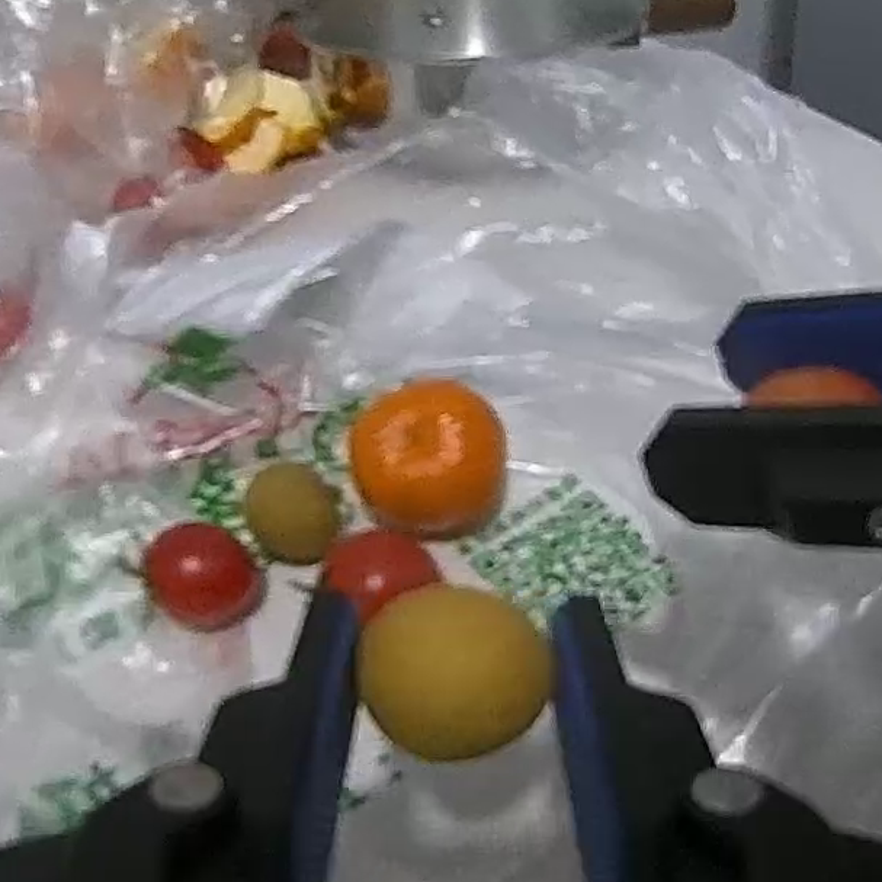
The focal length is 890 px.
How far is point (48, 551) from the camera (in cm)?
22.3
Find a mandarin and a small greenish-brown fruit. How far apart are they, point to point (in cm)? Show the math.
Mandarin: at (426, 456), depth ≈ 22.1 cm
Small greenish-brown fruit: at (291, 510), depth ≈ 22.3 cm
Difference in the image plane ≈ 3.7 cm
Depth difference = 22.3 - 22.1 = 0.2 cm
Distance = sqrt(difference in the image plane^2 + depth difference^2) = sqrt(3.7^2 + 0.2^2) = 3.7 cm
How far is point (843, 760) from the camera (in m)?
0.177
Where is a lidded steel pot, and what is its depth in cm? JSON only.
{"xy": [484, 16], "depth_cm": 36.2}
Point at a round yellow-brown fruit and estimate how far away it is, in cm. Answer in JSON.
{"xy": [455, 670], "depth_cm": 10.8}
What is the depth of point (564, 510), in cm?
24.2
